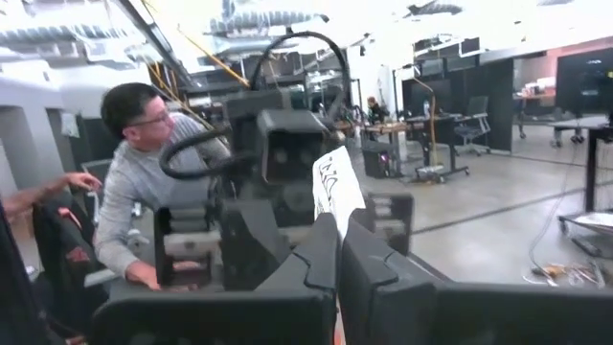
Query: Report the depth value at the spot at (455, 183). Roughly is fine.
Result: 453 centimeters.
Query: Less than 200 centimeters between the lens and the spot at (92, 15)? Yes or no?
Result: No.
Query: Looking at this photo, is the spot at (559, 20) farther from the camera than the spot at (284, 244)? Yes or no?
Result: Yes.
